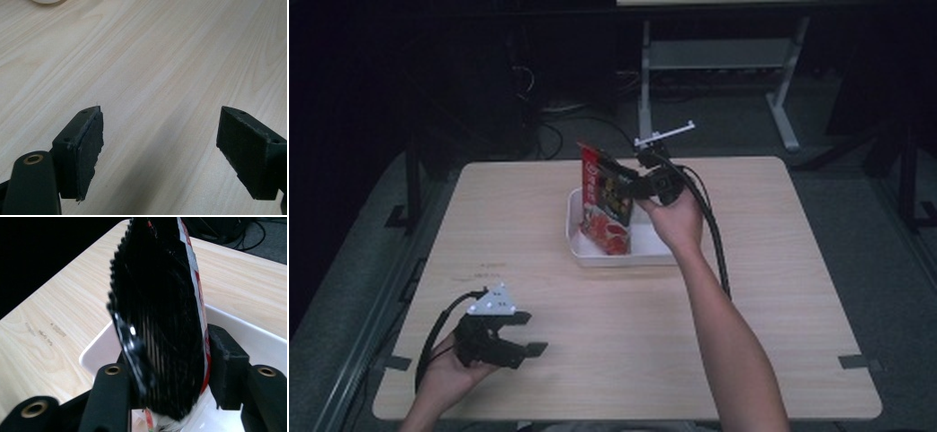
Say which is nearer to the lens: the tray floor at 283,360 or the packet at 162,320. The packet.
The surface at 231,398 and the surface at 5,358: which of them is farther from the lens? The surface at 5,358.
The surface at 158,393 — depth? 0.068 metres.
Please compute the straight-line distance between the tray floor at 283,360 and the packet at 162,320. 0.160 metres.
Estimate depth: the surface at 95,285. 0.399 metres.
